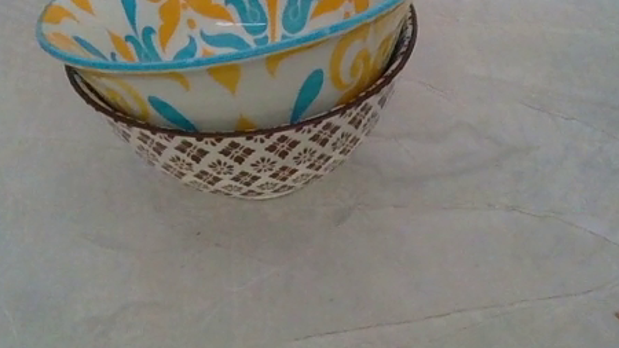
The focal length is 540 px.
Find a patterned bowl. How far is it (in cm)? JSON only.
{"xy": [255, 25], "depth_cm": 22.2}
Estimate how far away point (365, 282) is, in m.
0.182
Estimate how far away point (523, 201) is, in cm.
20.2
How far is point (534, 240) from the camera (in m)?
0.190
